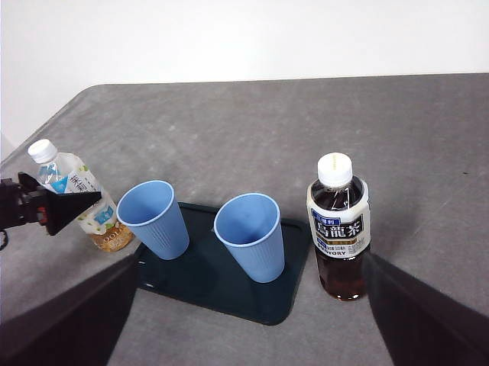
> If this photo were flipped top to bottom, which half would the bottle at [338, 206] appear in, left or right?
Right.
> If the image were cropped to keep only x < width / 2, would the bottle at [338, 206] be cut out?
Yes.
